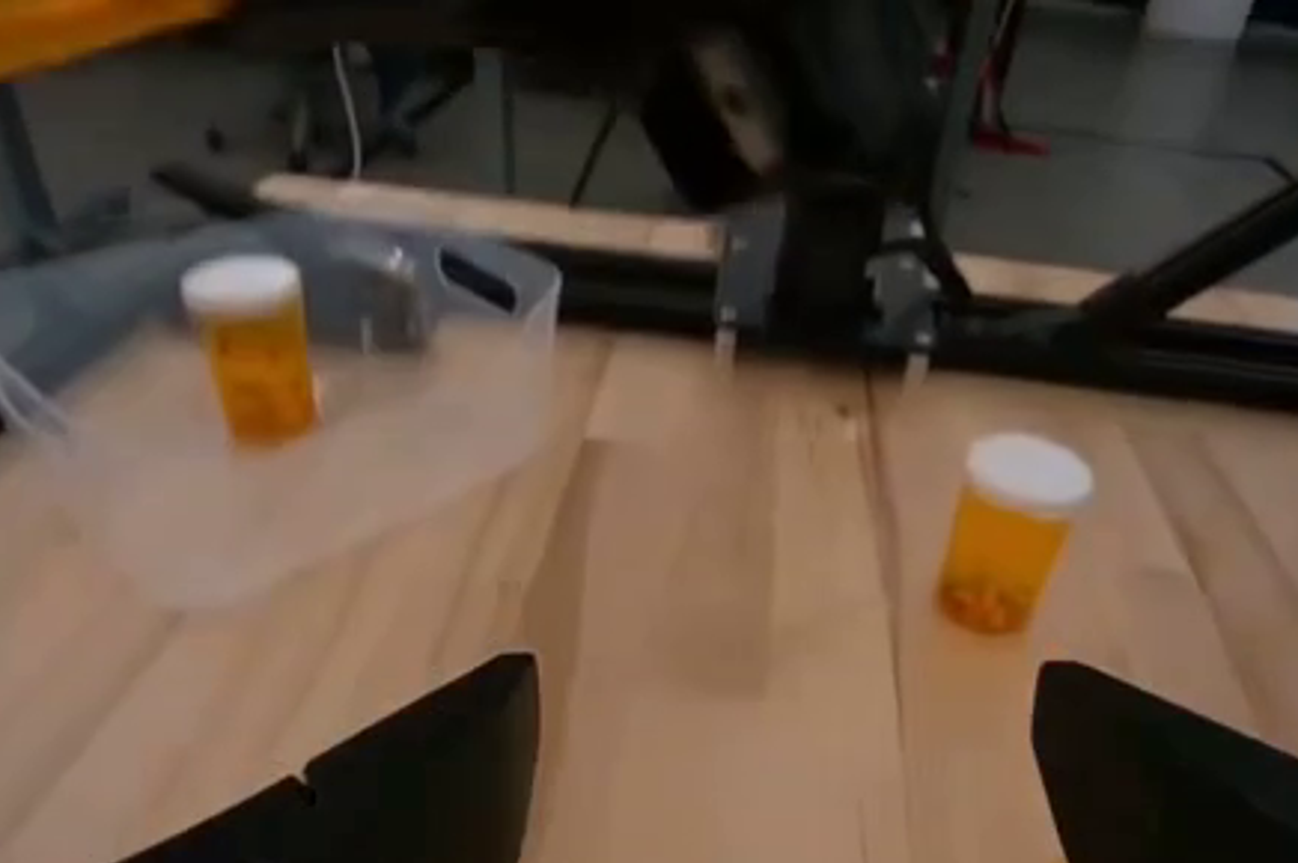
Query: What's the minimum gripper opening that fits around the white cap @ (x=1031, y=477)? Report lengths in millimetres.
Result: roughly 45 mm
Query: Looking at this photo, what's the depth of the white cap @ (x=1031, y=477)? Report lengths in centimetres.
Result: I'd say 34.8 cm.
